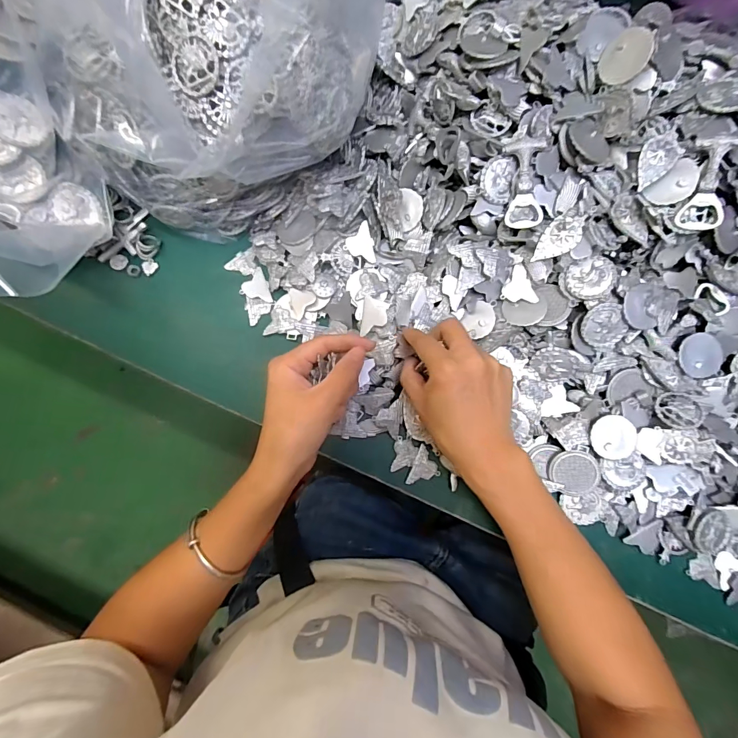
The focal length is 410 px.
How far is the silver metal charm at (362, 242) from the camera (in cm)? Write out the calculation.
Edge pixels: (361, 222), (375, 262)
Actual span ≈ 3.8 cm
Span in the image = √((375 − 361)² + (262 − 222)²) = 42 px
Distance from the camera = focal length × actual span / span in the image = 410 × 3.8 / 42 = 37.1 cm
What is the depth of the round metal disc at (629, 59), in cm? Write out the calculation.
Edge pixels: (601, 81), (652, 31)
Actual span ≈ 5.5 cm
Span in the image = √((652 − 601)² + (81 − 31)²) = 71 px
Distance from the camera = focal length × actual span / span in the image = 410 × 5.5 / 71 = 31.8 cm
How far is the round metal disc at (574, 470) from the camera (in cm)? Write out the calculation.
Edge pixels: (547, 473), (600, 473)
Actual span ≈ 4.6 cm
Span in the image = 600 − 547 = 53 px
Distance from the camera = focal length × actual span / span in the image = 410 × 4.6 / 53 = 35.6 cm
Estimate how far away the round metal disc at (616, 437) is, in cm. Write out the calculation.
Edge pixels: (589, 437), (637, 437)
Actual span ≈ 4.1 cm
Span in the image = 637 − 589 = 48 px
Distance from the camera = focal length × actual span / span in the image = 410 × 4.1 / 48 = 35.0 cm
